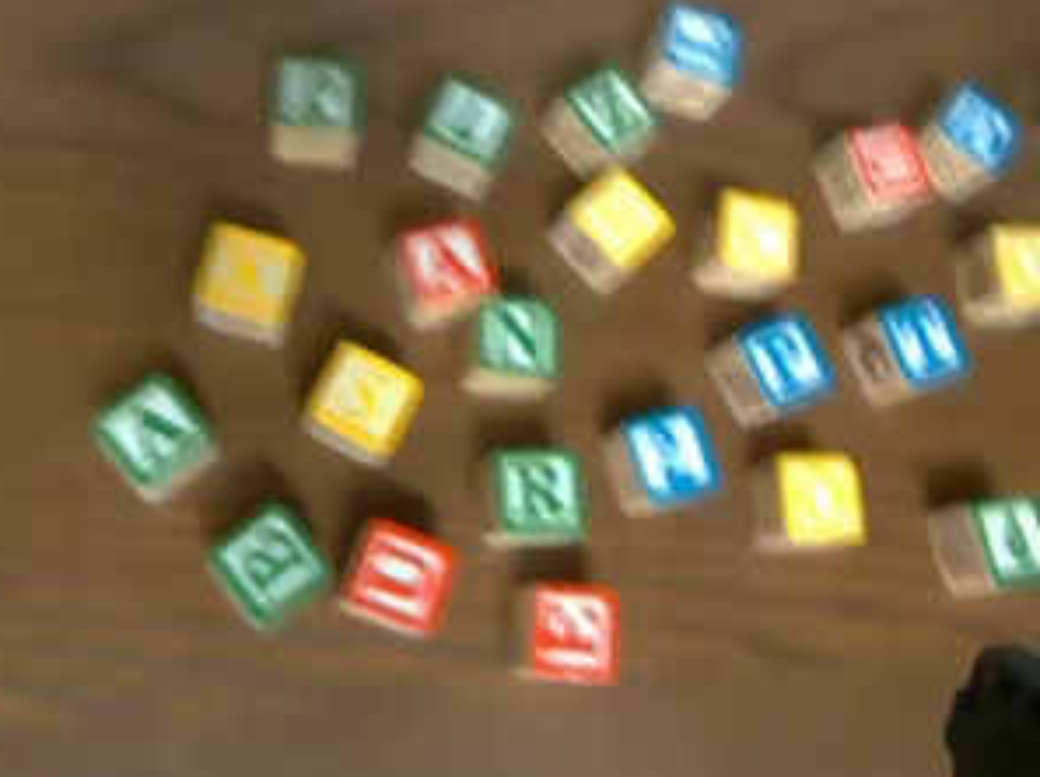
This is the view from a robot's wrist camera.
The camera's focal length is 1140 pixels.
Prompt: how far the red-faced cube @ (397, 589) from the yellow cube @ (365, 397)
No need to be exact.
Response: approximately 0.07 meters

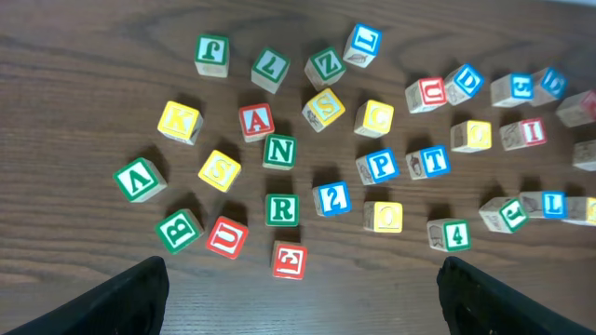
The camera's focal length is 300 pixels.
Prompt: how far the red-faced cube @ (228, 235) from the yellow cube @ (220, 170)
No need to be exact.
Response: approximately 0.06 meters

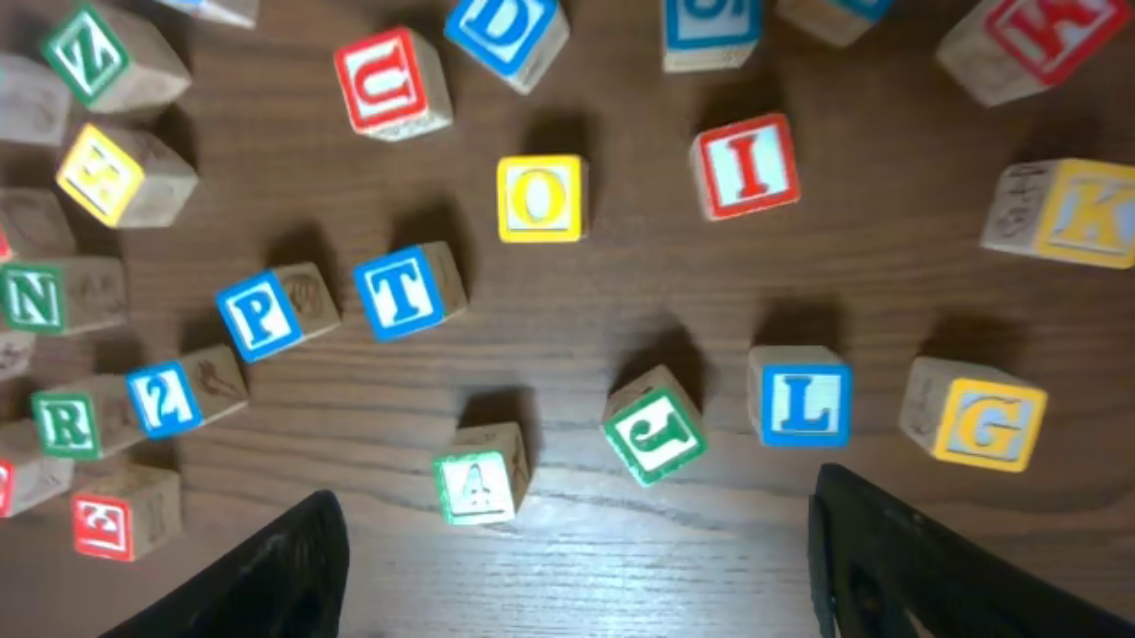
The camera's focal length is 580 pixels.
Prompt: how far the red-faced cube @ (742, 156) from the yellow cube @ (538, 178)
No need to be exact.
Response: approximately 0.07 meters

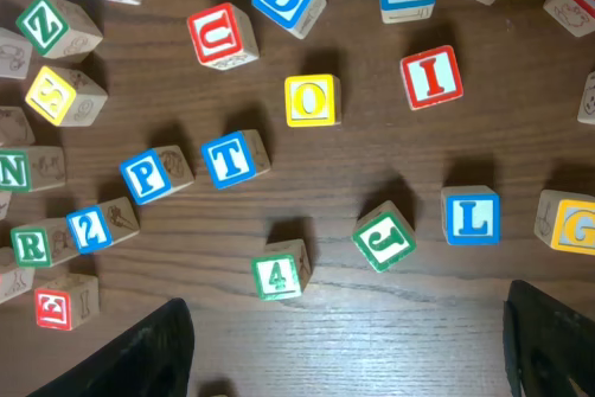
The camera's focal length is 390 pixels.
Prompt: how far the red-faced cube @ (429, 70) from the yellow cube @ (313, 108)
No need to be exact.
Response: approximately 0.07 meters

